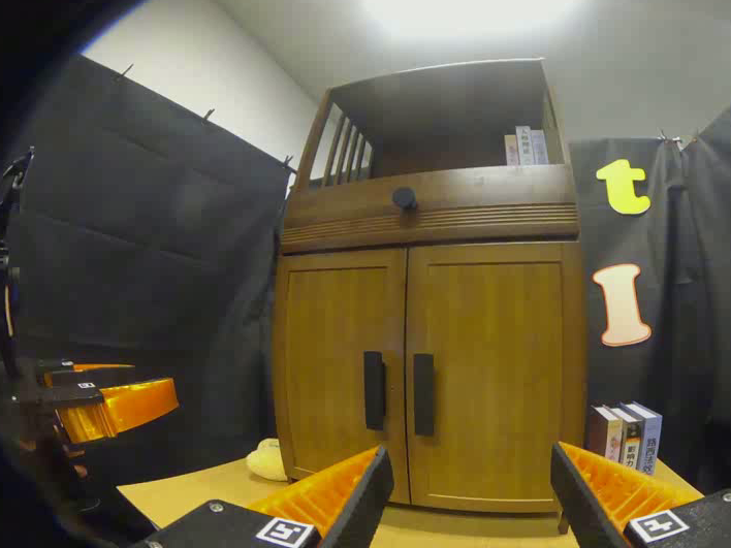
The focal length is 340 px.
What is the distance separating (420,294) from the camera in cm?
51.7

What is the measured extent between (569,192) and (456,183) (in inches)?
7.61

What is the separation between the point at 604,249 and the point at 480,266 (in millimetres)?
744

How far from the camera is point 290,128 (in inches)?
73.56

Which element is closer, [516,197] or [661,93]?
[516,197]

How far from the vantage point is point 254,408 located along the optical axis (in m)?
1.209

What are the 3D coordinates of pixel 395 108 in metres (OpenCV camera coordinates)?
(0.052, -0.561, 0.885)

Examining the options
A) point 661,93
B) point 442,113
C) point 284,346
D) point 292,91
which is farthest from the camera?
point 292,91

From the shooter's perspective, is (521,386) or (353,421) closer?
(521,386)

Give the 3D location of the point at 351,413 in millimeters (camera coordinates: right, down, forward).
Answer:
(-37, 267, 527)

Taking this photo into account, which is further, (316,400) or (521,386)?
(316,400)

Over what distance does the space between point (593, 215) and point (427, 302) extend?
87.8 centimetres

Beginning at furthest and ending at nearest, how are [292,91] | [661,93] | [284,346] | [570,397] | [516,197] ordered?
1. [292,91]
2. [661,93]
3. [284,346]
4. [516,197]
5. [570,397]

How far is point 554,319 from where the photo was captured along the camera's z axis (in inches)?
16.32

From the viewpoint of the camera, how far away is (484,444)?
0.418m

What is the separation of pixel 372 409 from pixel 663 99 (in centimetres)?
234.7

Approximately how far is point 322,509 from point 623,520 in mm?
101

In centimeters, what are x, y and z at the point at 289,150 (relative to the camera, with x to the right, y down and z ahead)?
(-49.9, -82.4, 183.7)

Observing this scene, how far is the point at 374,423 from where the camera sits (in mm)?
473

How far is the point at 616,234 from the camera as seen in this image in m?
0.884

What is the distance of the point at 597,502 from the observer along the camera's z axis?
0.206 feet

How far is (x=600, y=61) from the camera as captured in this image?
4.275ft

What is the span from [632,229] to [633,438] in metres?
0.843
